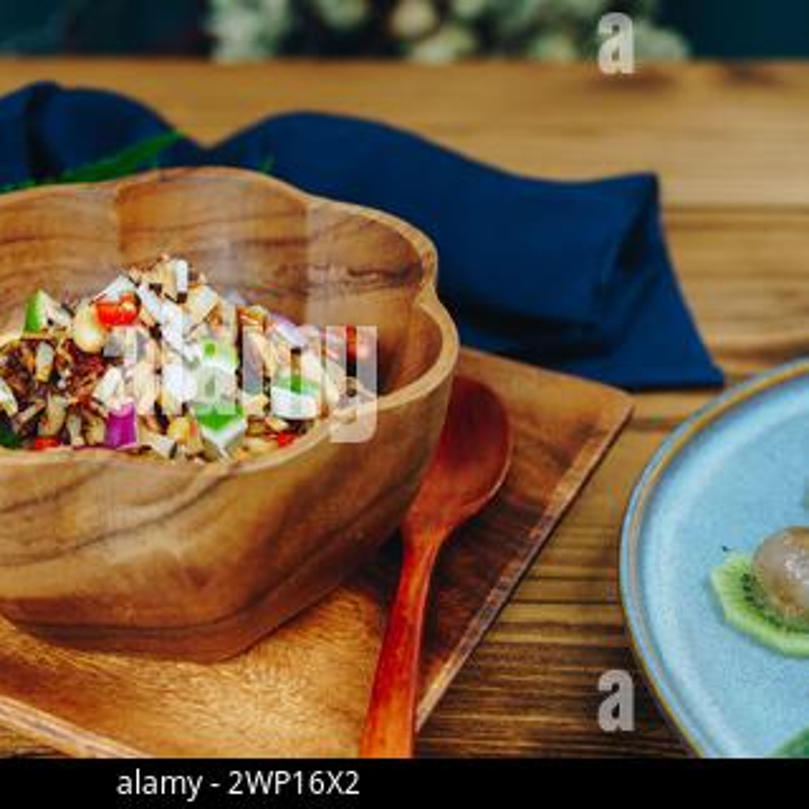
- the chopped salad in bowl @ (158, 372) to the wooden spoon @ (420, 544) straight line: 3.4 inches
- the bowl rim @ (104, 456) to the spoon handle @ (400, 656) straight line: 3.7 inches
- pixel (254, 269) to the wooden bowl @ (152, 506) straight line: 5.4 inches
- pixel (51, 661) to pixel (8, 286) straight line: 4.8 inches
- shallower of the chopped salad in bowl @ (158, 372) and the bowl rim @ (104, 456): the bowl rim
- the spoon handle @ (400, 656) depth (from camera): 18.1 inches
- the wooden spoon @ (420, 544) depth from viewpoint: 19.7 inches
